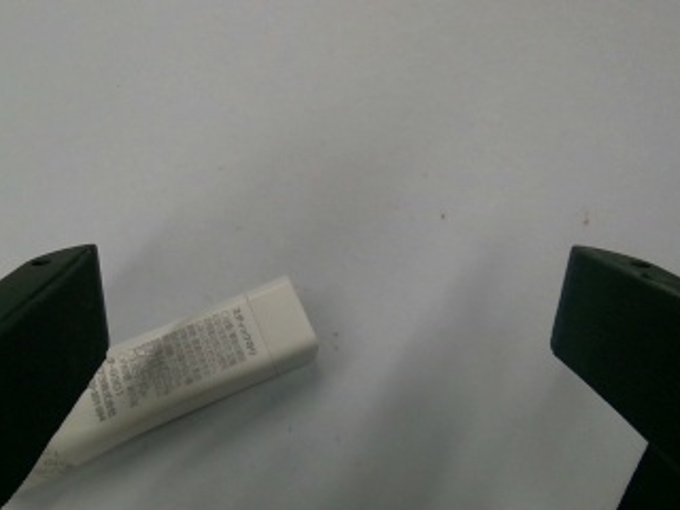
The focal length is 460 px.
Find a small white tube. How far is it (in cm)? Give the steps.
Location: (175, 368)
Edges: (136, 338), (172, 417)
Apparent size = √((172 − 136)² + (417 − 338)²) = 87 px
Physical size ≈ 2.1 cm
Distance = focal length × physical size ÷ apparent size = 460 × 2.1 ÷ 87 = 11.1 cm
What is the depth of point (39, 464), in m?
0.10
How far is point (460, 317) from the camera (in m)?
0.13
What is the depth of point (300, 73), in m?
0.16
